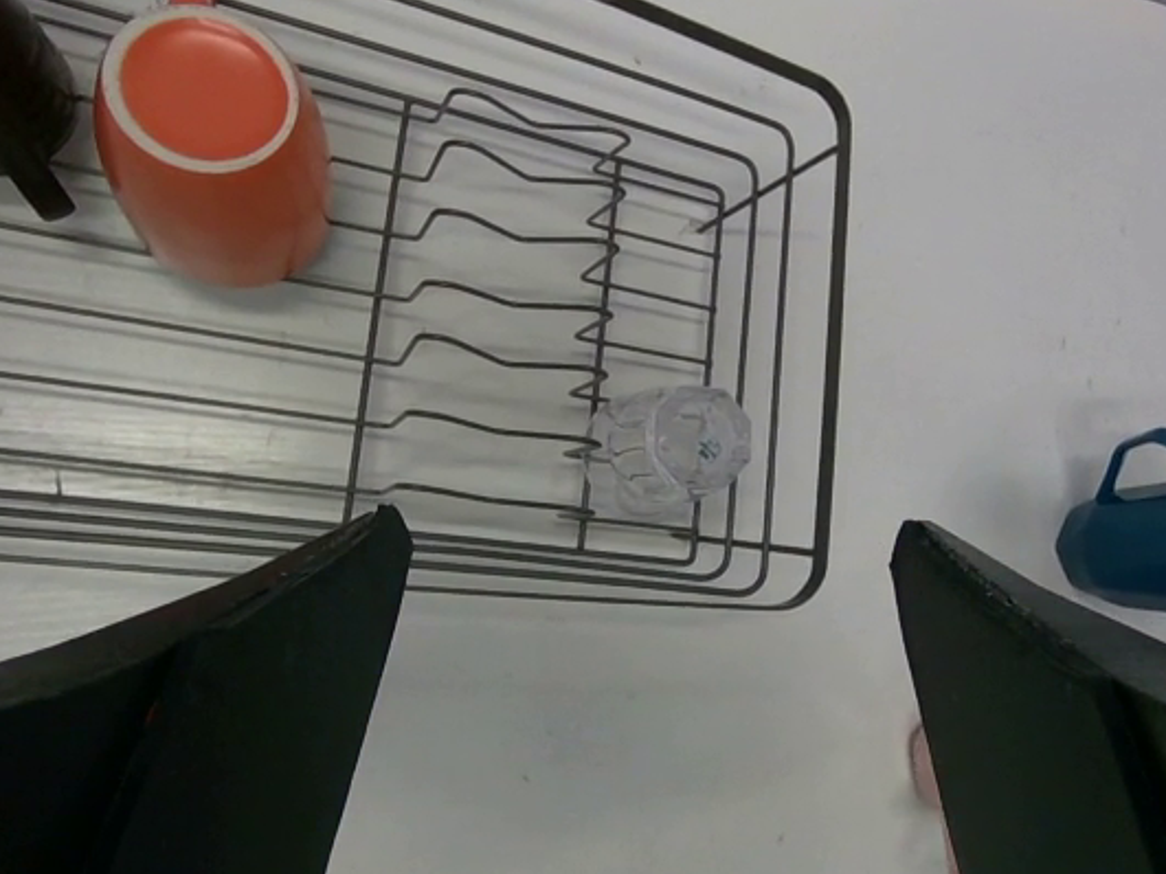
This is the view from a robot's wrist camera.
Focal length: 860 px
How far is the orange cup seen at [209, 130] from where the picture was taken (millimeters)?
280 millimeters.
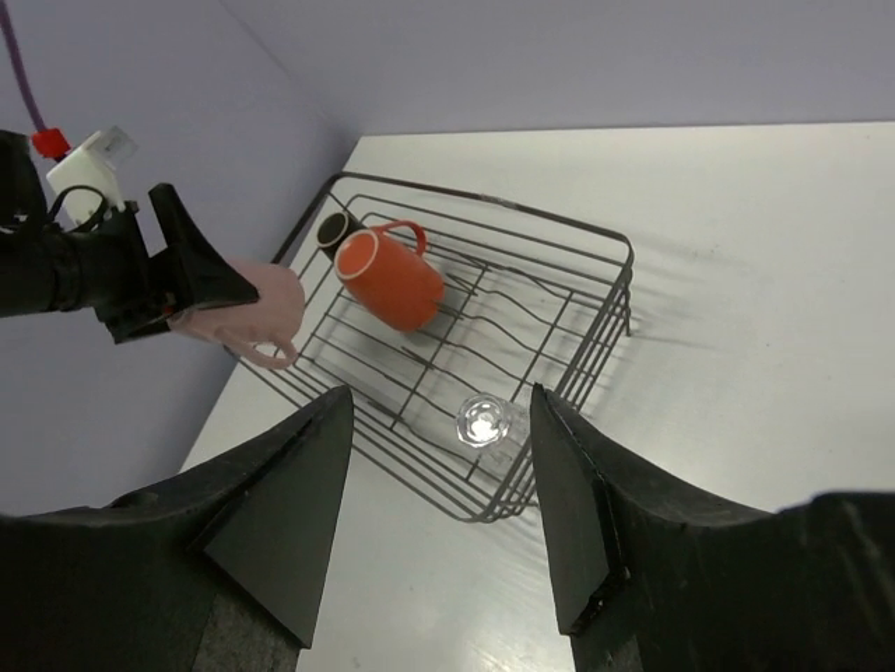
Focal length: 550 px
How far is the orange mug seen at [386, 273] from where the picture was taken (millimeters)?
545 millimeters.
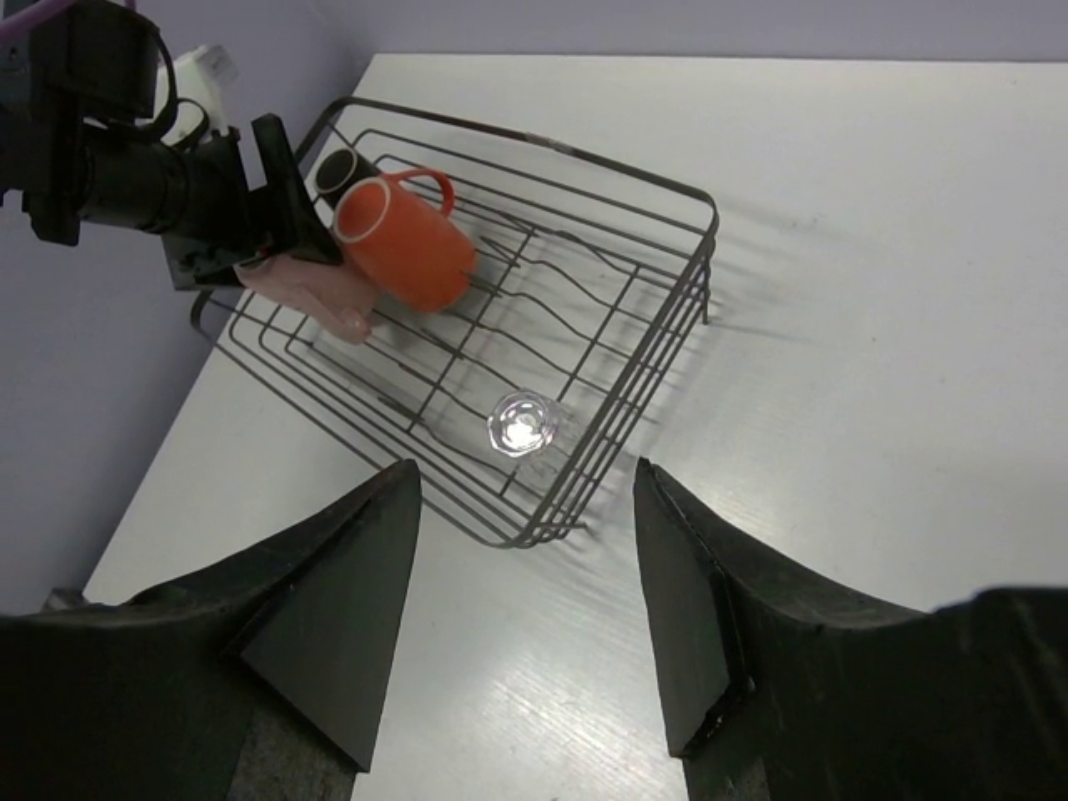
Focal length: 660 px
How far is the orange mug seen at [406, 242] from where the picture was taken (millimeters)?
507 millimeters.
